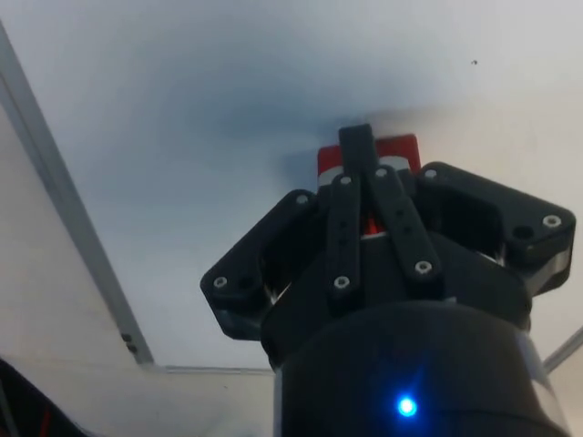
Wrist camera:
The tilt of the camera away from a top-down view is 54°.
